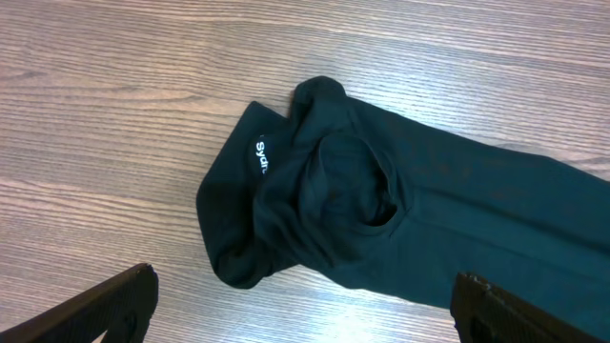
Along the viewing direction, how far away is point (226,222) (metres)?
Roughly 0.324 m from the viewpoint.
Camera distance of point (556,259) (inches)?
About 12.9 in.
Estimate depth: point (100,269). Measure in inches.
That's 13.8 in.
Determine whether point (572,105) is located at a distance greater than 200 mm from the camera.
yes
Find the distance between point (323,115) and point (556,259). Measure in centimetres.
That's roughly 29.3 cm.
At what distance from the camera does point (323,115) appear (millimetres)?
Its depth is about 310 mm.
